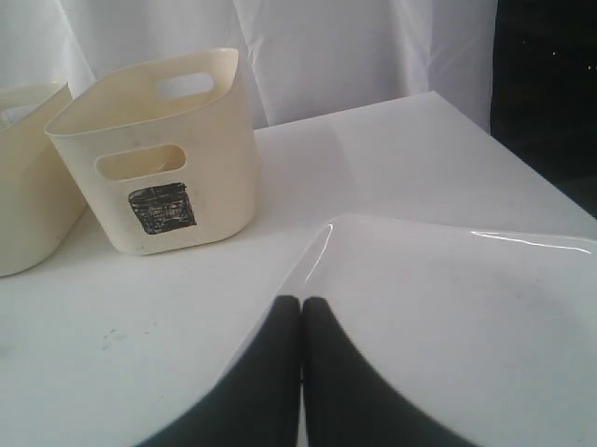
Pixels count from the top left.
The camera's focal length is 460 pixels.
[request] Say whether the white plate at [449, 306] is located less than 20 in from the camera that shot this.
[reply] Yes
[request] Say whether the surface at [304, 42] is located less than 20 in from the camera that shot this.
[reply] No
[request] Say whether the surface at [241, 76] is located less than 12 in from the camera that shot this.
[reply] No
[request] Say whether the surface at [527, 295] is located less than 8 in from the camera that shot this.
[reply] No
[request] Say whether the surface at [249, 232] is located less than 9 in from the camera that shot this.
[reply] No
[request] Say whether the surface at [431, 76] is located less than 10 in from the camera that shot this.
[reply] No
